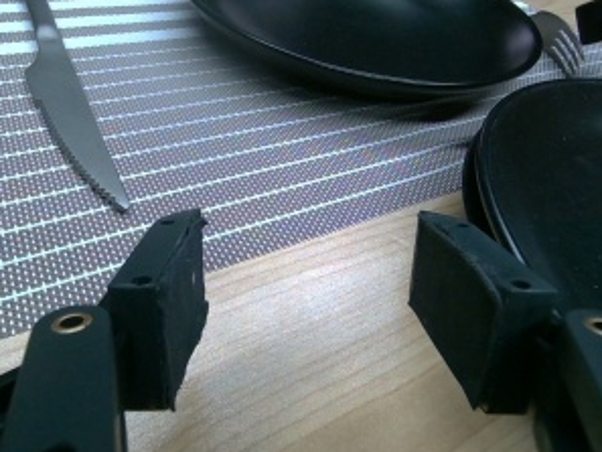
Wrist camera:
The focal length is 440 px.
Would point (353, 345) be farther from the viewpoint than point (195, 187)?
no
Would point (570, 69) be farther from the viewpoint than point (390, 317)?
yes
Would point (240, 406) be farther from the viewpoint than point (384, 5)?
no
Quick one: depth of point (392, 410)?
12.2 cm
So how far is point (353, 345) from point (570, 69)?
27.2 cm
